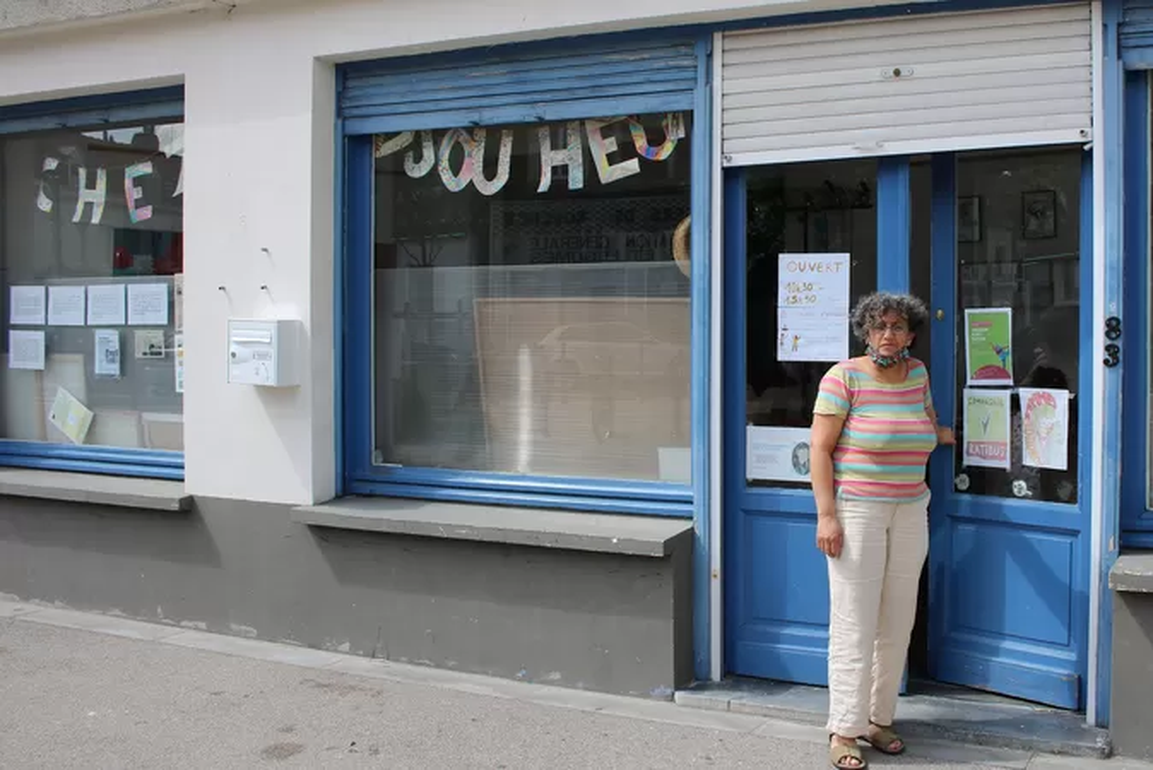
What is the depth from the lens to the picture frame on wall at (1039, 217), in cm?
502.0
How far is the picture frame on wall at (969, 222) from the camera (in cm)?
520.7
